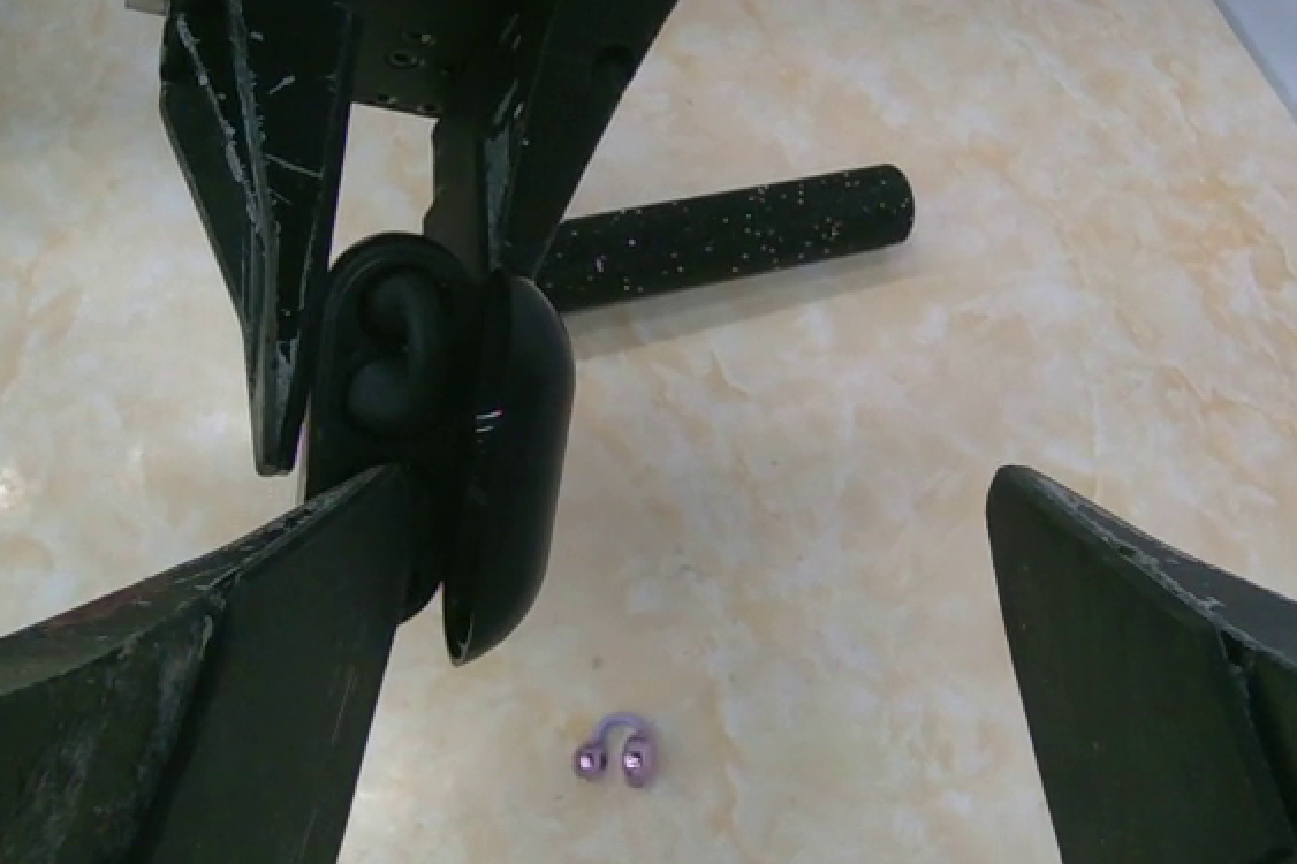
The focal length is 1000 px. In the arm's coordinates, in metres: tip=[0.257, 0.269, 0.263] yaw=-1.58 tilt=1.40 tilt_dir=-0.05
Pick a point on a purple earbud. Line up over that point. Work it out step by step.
Purple earbud: at (641, 752)
Spot straight below the gripper: (566, 748)
Error right in the image ≈ 0.026 m
Error up in the image ≈ -0.003 m
Image right, in the arm's axes = (cos(yaw), sin(yaw)) = (cos(-1.58), sin(-1.58)) = (-0.009, -1.000)
Image up, in the arm's axes = (-sin(yaw), cos(yaw)) = (1.000, -0.009)
Move = error right × image right + error up × image up = 0.026 × (-0.009, -1.000) + (-0.003) × (1.000, -0.009) = (-0.003, -0.026) m
Goal = tip + move = (0.257, 0.269) + (-0.003, -0.026) = (0.254, 0.243) m
Distance to move = √((-0.003)² + (-0.026)²) = 0.026 m
Lined up before the move (within 0.02 m)? 0.026 ≥ 0.02, so no
